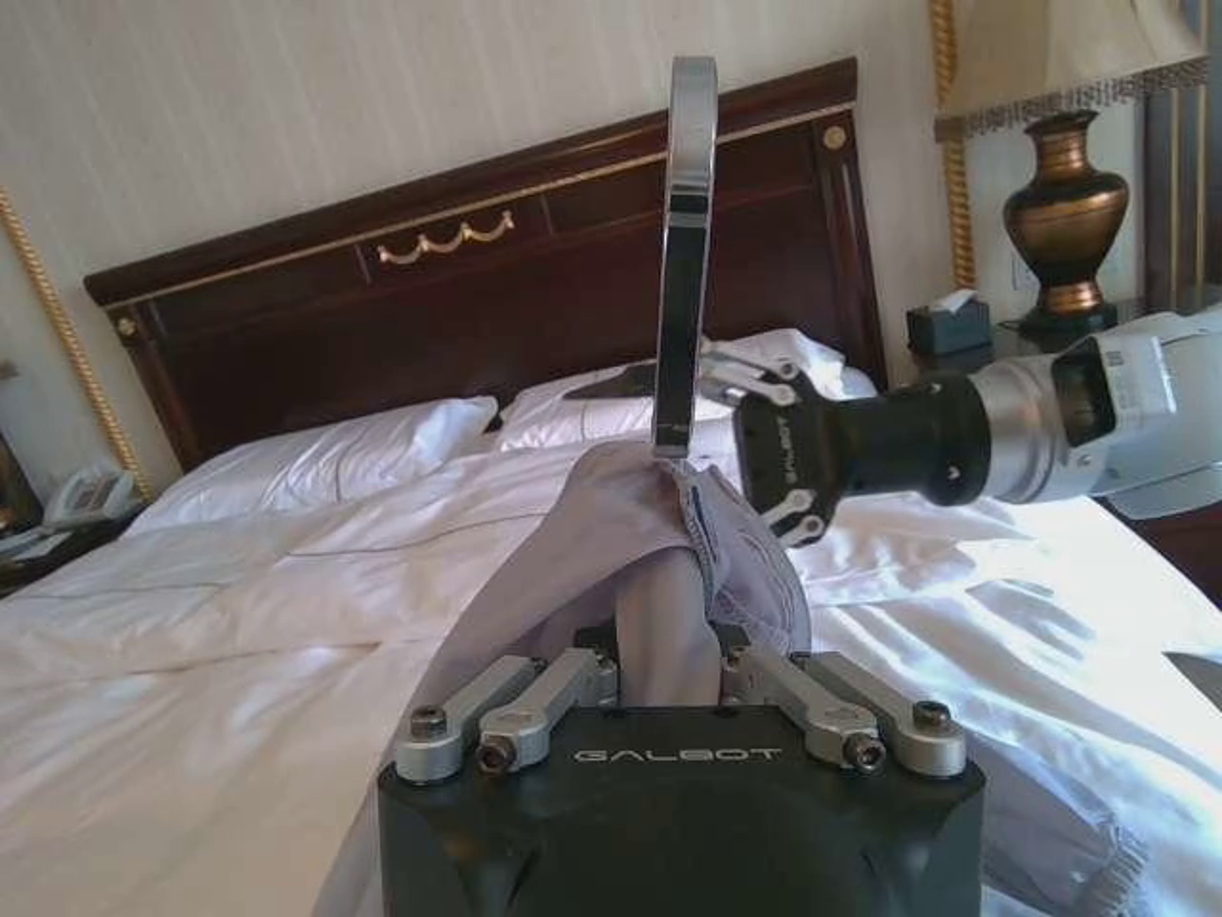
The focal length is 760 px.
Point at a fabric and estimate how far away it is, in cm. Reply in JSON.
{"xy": [358, 457], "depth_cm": 167.8}
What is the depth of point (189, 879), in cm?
63.4
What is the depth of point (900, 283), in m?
1.755
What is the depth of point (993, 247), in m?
1.692
